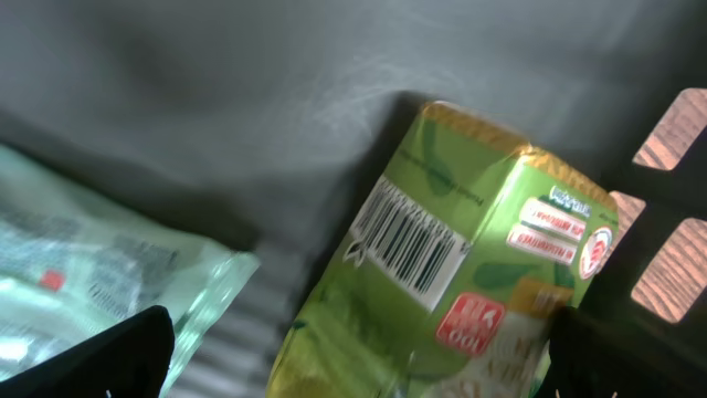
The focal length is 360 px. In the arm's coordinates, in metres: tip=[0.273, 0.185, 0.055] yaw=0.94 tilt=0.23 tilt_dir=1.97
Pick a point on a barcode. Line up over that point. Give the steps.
Barcode: pixel (415, 249)
Going straight down, the gripper lands at: (351, 326)
Gap right in the picture ≈ 0.013 m
Gap up in the picture ≈ 0.026 m
Picture right, in the arm's axes = (cos(yaw), sin(yaw)) = (cos(0.94), sin(0.94)) = (0.590, 0.808)
Picture up, in the arm's axes = (-sin(yaw), cos(yaw)) = (-0.808, 0.590)
Move = gap right * picture right + gap up * picture up = 0.013 * (0.590, 0.808) + 0.026 * (-0.808, 0.590) = (-0.013, 0.026) m
New position = tip + move = (0.273, 0.185) + (-0.013, 0.026) = (0.260, 0.211) m
Length of the move = sqrt((-0.013)^2 + 0.026^2) = 0.029 m
Lined up before the move (within 0.02 m)? 0.029 >= 0.02, so no
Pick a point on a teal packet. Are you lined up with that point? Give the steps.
Teal packet: pixel (96, 264)
Going straight down, the gripper lands at: (351, 326)
Gap right in the picture ≈ -0.070 m
Gap up in the picture ≈ 0.013 m
Picture right, in the arm's axes = (cos(yaw), sin(yaw)) = (cos(0.94), sin(0.94)) = (0.590, 0.808)
Picture up, in the arm's axes = (-sin(yaw), cos(yaw)) = (-0.808, 0.590)
Move = gap right * picture right + gap up * picture up = -0.070 * (0.590, 0.808) + 0.013 * (-0.808, 0.590) = (-0.052, -0.049) m
New position = tip + move = (0.273, 0.185) + (-0.052, -0.049) = (0.221, 0.136) m
Length of the move = sqrt((-0.052)^2 + (-0.049)^2) = 0.071 m
Lined up (within 0.02 m)? 0.071 >= 0.02, so no
